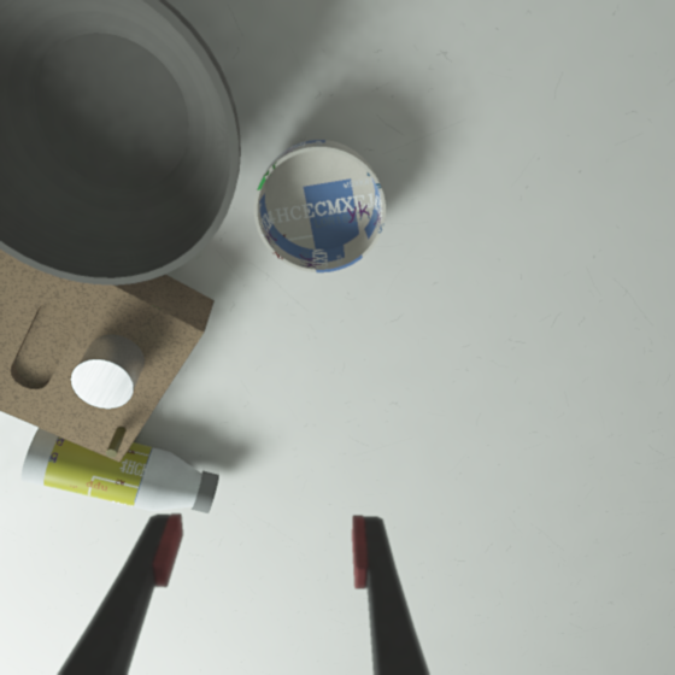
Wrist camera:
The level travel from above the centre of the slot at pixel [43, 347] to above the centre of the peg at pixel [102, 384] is 4.3 centimetres.
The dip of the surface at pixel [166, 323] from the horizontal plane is 0 deg.
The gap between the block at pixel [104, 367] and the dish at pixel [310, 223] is 6.3 centimetres.
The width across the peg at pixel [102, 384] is 3.4 centimetres.
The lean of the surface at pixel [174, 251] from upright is 7 deg.
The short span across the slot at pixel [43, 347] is 2.4 centimetres.
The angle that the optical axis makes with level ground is 57 deg.
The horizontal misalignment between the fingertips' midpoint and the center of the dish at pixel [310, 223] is 2.8 centimetres.
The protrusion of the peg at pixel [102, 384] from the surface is 2.7 centimetres.
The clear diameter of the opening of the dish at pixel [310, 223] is 7.0 centimetres.
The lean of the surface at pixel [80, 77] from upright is 90 deg.
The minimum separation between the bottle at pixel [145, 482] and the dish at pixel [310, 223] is 18.7 centimetres.
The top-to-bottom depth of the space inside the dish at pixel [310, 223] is 2.3 centimetres.
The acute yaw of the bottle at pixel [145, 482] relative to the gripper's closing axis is 19 deg.
